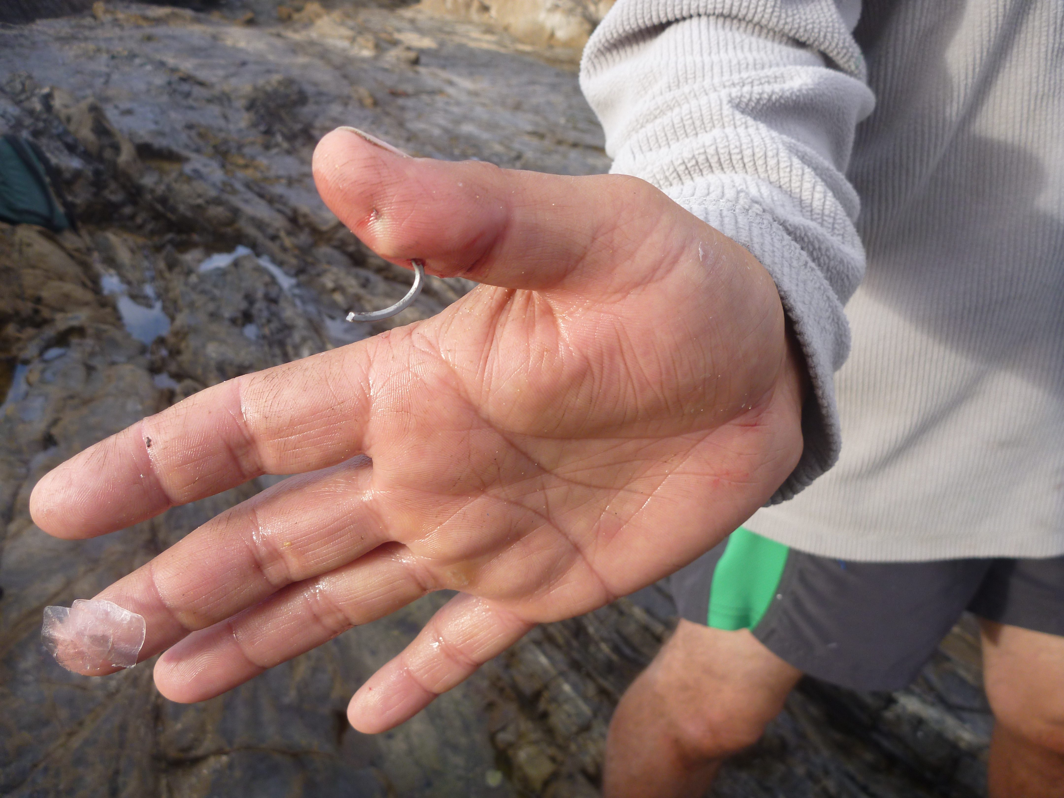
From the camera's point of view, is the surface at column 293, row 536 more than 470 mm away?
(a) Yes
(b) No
b
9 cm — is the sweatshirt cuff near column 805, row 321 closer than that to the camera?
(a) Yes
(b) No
b
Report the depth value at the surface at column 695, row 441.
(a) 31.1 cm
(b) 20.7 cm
b
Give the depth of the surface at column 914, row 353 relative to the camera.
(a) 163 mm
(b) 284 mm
b
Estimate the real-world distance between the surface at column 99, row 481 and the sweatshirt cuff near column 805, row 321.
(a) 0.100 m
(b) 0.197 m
b
